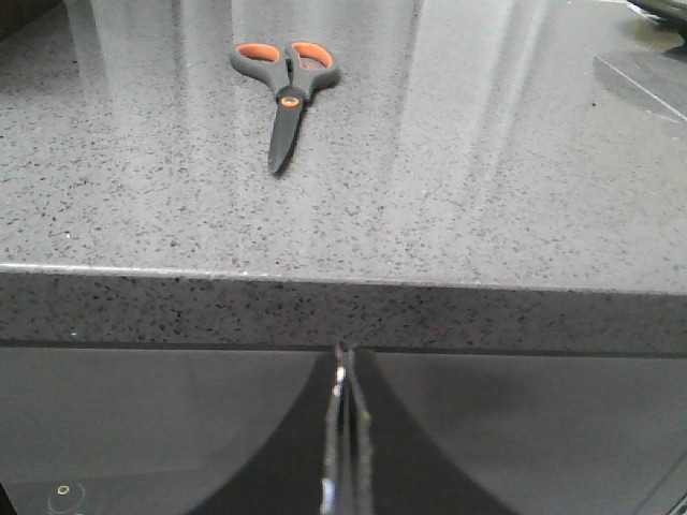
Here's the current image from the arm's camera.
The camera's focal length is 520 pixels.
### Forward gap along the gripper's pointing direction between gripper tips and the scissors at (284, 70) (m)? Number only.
0.287

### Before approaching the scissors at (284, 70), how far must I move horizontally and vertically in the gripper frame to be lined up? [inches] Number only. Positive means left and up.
(1.6, 2.2)

